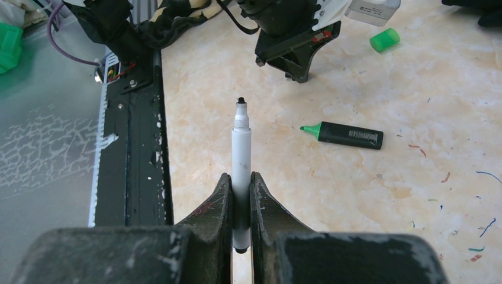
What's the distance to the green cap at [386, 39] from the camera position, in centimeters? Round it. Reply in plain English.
Measured from the camera, the green cap at [386, 39] is 36 centimeters away.
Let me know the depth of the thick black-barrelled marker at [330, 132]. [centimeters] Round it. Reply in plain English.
In camera coordinates, the thick black-barrelled marker at [330, 132] has a depth of 32 centimeters.
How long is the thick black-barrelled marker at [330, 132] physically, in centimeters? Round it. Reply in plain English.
Physically, the thick black-barrelled marker at [330, 132] is about 10 centimeters in length.
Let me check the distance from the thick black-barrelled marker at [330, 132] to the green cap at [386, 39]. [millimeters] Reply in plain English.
Straight-line distance, the thick black-barrelled marker at [330, 132] to the green cap at [386, 39]: 167 millimeters.
